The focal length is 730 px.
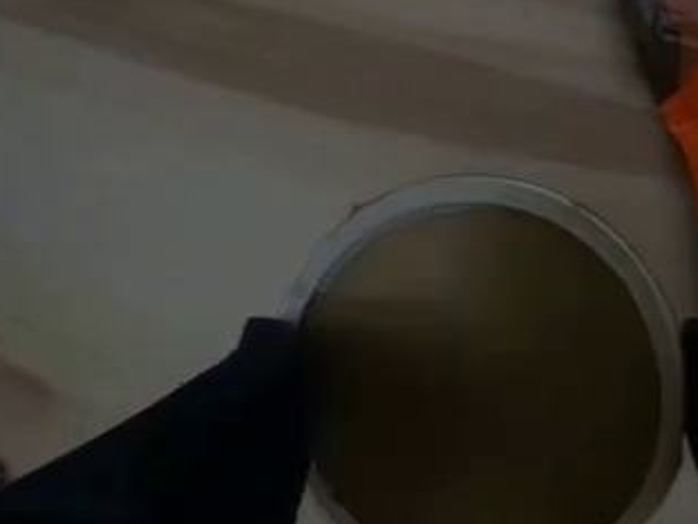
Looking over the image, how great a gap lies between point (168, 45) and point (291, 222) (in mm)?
72

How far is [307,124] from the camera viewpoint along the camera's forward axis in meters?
0.226

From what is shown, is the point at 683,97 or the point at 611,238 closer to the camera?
the point at 611,238

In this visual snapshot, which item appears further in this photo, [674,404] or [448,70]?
[448,70]

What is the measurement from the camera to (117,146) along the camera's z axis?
0.248 m

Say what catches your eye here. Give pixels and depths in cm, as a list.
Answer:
- round tan lid (488, 370): 9.3 cm

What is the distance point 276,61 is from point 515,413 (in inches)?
6.51

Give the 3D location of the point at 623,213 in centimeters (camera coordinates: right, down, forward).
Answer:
(7.7, -1.3, 19.6)

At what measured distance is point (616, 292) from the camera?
0.295 ft

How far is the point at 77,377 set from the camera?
0.253m

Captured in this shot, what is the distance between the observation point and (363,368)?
0.097m

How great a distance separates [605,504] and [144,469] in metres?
0.057

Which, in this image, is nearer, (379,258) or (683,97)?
(379,258)

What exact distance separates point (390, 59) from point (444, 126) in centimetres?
2.7

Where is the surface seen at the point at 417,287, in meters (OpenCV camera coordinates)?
(0.009, 0.003, 0.095)

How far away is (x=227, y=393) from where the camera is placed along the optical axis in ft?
0.267

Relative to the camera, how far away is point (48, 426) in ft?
0.842

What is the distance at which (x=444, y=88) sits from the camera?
0.213 m
